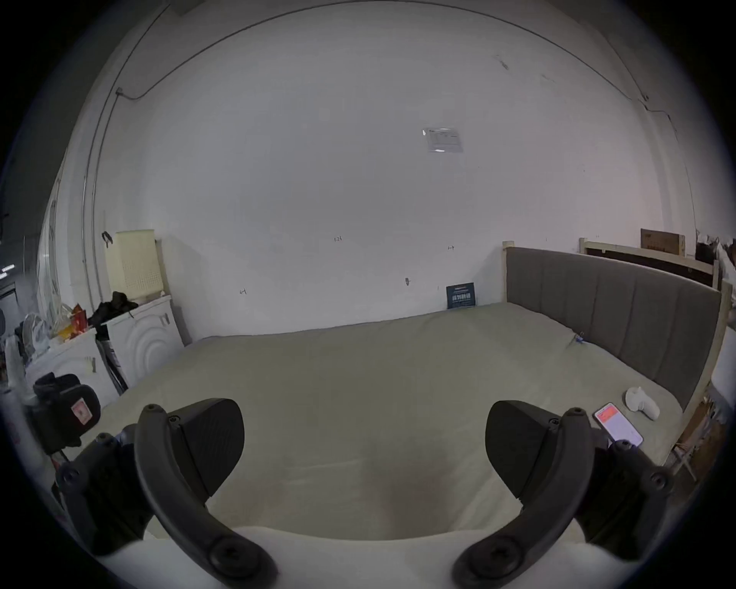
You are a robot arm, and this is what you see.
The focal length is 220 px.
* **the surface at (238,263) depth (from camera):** 44.6 inches
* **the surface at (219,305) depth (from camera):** 46.9 inches
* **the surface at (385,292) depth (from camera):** 45.8 inches
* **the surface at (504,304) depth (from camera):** 39.6 inches
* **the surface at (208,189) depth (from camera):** 40.2 inches
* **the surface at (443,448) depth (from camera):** 14.0 inches
